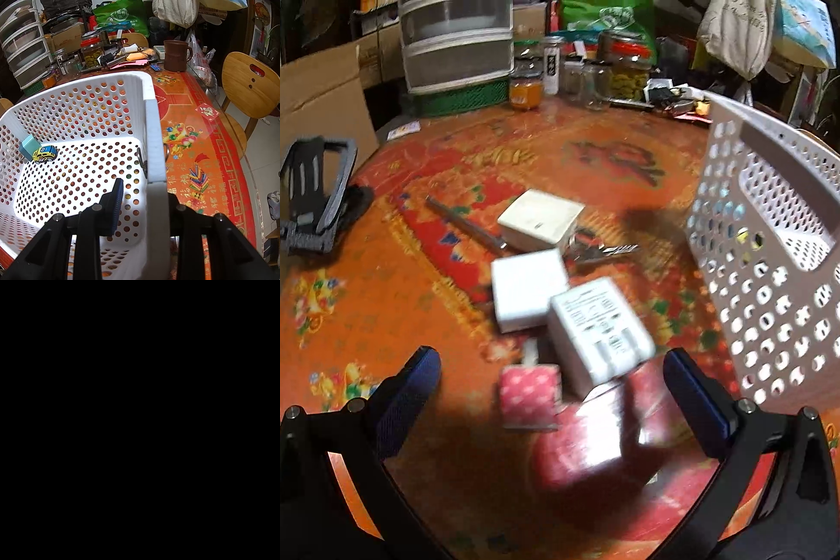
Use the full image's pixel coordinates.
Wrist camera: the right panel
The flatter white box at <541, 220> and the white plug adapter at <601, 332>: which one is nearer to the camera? The white plug adapter
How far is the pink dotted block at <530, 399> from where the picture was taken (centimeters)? Roughly 10.4 centimeters
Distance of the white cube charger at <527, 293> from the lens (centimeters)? Roughly 14.3 centimeters
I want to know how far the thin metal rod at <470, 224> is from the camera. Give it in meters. Roughly 0.212 meters
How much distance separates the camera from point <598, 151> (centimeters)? Roughly 31.7 centimeters
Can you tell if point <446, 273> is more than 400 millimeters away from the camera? No
